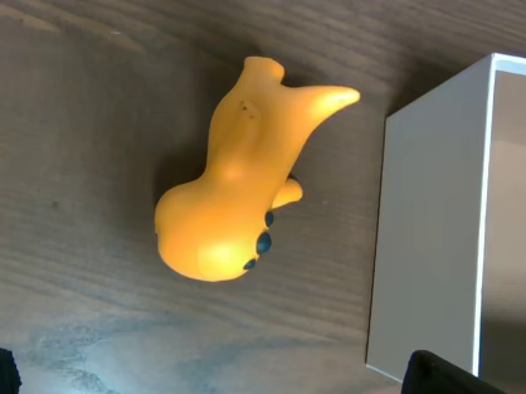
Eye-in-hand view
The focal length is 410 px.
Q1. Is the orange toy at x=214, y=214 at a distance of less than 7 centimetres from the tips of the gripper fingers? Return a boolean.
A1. false

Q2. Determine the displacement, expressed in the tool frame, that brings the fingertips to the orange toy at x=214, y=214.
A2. right: 0.6 centimetres, down: 2.0 centimetres and forward: 13.3 centimetres

